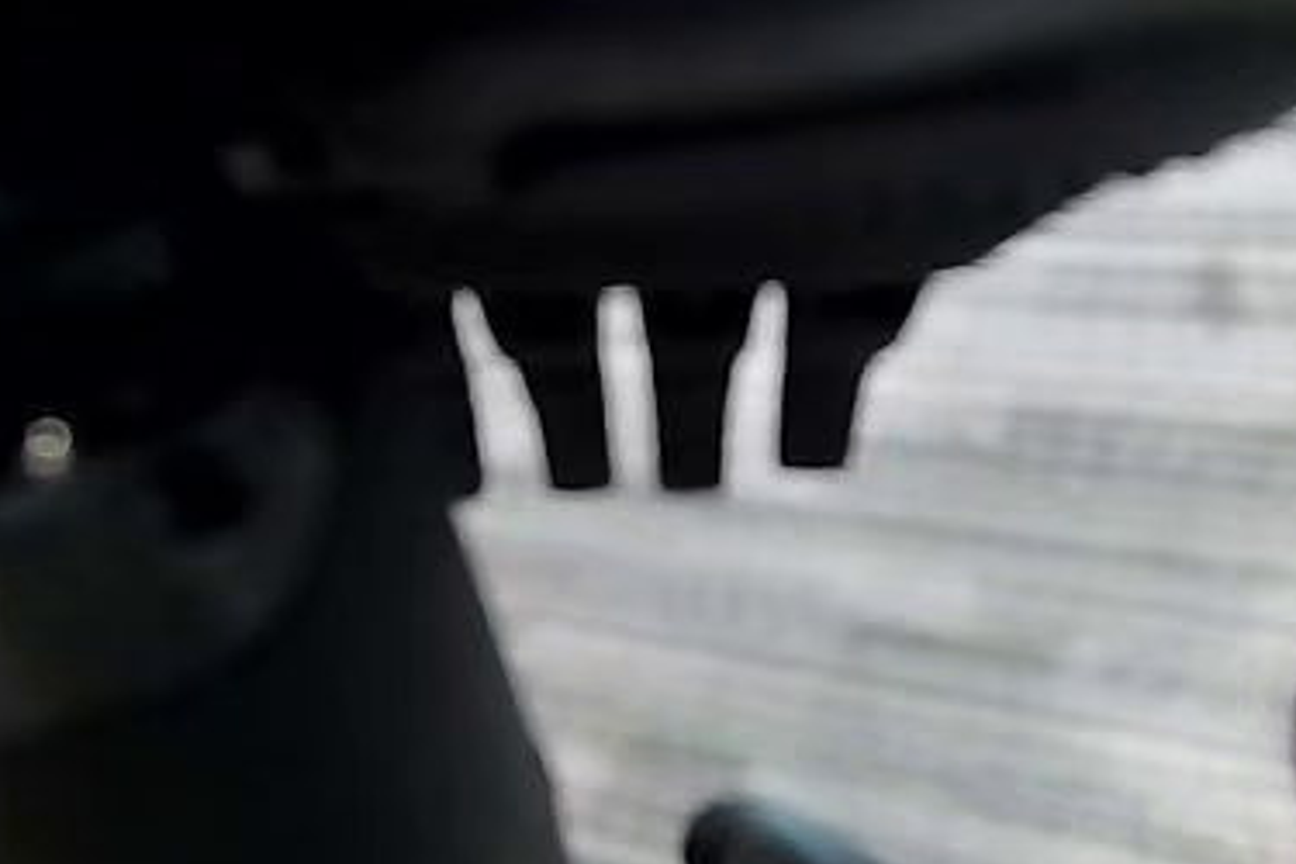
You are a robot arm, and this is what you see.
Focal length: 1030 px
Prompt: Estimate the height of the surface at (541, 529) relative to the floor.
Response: About 0.0 inches

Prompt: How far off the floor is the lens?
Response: About 20.6 inches

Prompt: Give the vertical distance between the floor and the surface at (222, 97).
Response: About 19.2 inches

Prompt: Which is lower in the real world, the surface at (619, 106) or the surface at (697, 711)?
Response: The surface at (697, 711)

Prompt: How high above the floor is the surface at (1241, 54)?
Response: About 18.4 inches

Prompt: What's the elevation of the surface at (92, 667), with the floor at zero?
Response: About 18.7 inches

